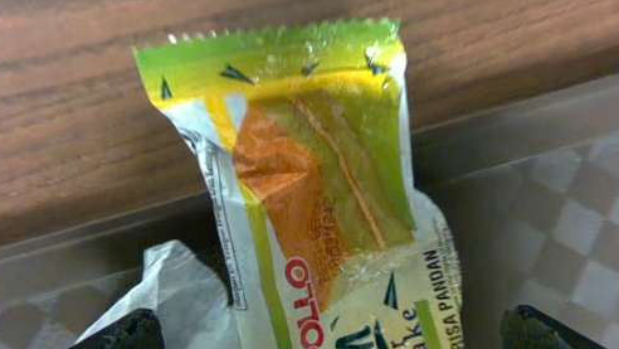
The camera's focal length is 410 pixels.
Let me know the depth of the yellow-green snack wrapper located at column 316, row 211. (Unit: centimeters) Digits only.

8.6

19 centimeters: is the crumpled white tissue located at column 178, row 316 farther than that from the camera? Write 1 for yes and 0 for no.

0

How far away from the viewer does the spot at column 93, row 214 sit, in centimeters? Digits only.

12.2

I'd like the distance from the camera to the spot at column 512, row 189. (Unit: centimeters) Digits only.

11.3

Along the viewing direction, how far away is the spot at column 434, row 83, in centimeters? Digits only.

12.1

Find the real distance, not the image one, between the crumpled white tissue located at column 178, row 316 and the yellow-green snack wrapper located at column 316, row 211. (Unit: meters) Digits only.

0.040

